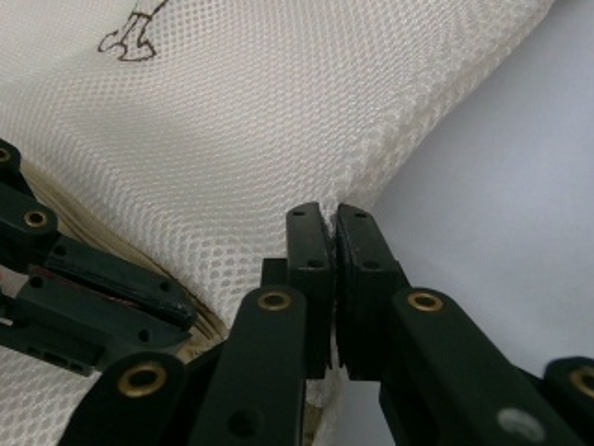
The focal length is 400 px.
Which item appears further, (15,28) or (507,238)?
(15,28)

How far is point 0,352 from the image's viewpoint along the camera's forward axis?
0.111 metres

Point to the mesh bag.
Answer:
[270, 121]

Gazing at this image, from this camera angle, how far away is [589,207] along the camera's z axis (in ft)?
0.429

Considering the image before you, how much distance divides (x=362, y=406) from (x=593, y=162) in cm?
11.4

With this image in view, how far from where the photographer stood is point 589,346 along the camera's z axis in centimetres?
11.1

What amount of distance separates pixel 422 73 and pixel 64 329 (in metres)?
0.139

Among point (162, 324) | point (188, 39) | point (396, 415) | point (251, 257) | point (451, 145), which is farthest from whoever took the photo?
point (188, 39)

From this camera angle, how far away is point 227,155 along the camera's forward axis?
16.4 centimetres

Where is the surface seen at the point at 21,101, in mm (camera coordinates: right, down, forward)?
(-141, -62, 202)

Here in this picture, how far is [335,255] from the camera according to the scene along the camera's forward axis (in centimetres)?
9.3

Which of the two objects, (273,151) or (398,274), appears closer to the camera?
(398,274)

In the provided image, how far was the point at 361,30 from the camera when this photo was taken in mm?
180

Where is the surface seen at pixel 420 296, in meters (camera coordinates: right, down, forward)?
(0.021, 0.013, 0.070)

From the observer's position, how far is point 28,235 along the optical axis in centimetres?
10.5

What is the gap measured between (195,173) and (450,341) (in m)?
0.123

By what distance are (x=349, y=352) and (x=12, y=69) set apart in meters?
0.254

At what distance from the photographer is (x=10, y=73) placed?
225 millimetres
